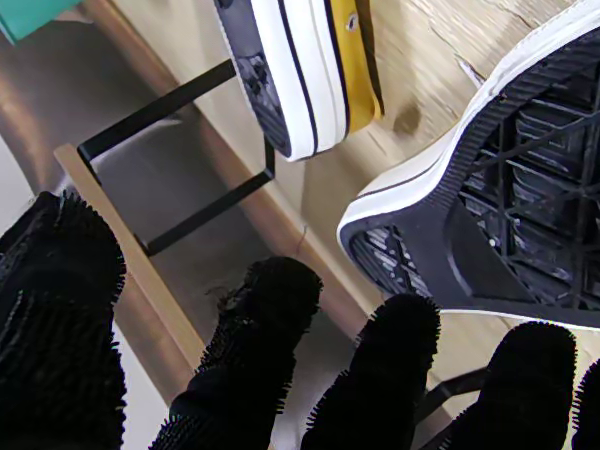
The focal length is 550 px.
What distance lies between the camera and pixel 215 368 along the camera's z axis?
11.8 cm

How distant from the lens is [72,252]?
0.266 ft

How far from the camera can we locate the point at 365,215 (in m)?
0.245

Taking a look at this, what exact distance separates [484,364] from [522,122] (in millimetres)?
278

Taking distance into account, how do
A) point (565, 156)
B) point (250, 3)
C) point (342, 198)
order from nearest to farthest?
point (565, 156) < point (250, 3) < point (342, 198)

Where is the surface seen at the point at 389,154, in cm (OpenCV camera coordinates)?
(5.3, -4.2, 32.9)

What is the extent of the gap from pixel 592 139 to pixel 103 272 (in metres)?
0.114

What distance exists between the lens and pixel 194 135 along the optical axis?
0.658 m

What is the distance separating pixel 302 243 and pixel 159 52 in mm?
306

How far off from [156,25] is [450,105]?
1.563 ft

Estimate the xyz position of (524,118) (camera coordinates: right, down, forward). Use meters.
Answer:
(0.058, -0.028, 0.142)

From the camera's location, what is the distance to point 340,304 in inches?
22.71

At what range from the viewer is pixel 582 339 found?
266 millimetres

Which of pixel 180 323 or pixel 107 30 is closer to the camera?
pixel 180 323

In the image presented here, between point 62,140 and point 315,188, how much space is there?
13.79 inches

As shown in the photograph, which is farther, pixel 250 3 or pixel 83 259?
pixel 250 3

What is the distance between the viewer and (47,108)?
659 mm

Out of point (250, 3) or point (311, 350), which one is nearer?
point (250, 3)

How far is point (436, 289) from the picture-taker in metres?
0.232

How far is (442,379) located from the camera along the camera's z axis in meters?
0.482

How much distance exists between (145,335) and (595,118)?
0.518 m

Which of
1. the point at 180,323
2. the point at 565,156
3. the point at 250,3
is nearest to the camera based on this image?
the point at 565,156

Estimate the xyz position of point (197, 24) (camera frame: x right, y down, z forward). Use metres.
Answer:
(-0.095, -0.185, 0.494)
